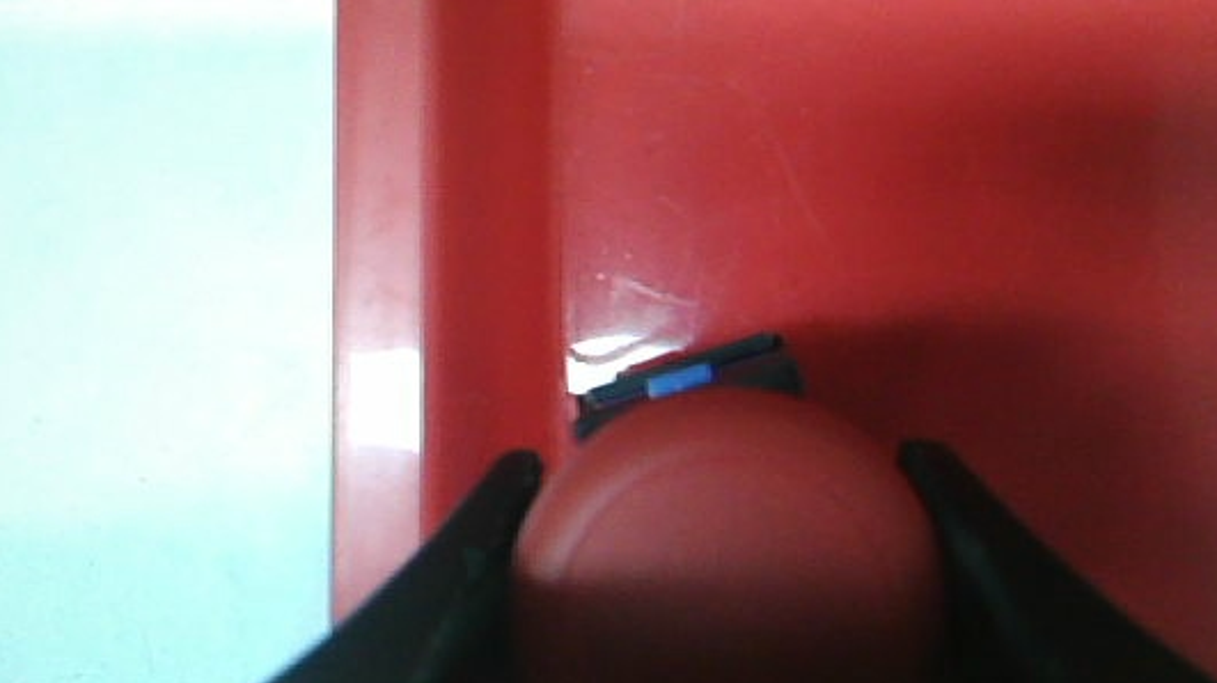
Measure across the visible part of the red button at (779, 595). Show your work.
Real size ≈ 3.5 cm
Edges: (514, 595), (940, 595)
Size in pixels = 940 - 514 = 426 px
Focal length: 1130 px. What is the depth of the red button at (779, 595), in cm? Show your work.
Depth = focal length * real size / size in pixels = 1130 * 3.5 / 426 = 9.3 cm
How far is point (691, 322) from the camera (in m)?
0.173
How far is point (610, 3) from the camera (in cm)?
17.5
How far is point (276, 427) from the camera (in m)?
0.176
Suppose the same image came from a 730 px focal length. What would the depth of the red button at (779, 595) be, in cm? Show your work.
Depth = focal length * real size / size in pixels = 730 * 3.5 / 426 = 6.0 cm
